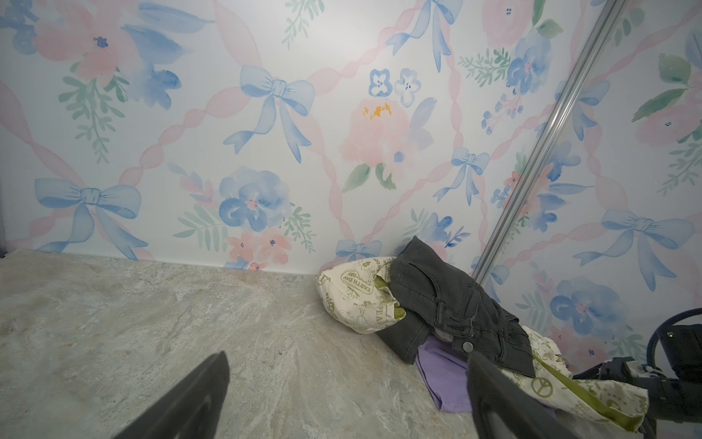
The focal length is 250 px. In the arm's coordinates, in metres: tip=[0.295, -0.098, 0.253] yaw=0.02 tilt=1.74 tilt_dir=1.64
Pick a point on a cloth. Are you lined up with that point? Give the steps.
Cloth: at (364, 308)
Where the gripper would land if lowered vertically: below the picture
Error right in the picture ≈ 0.089 m
Error up in the picture ≈ 0.301 m
Picture right, in the arm's axes = (cos(yaw), sin(yaw)) = (cos(0.02), sin(0.02)) = (1.000, 0.020)
Picture up, in the arm's axes = (-sin(yaw), cos(yaw)) = (-0.020, 1.000)
Move = error right × picture right + error up × picture up = 0.089 × (1.000, 0.020) + 0.301 × (-0.020, 1.000) = (0.083, 0.303) m
New position = tip + move = (0.295, -0.098) + (0.083, 0.303) = (0.378, 0.205) m
Length of the move = √(0.083² + 0.303²) = 0.314 m
Lined up (within 0.02 m)? 0.314 ≥ 0.02, so no
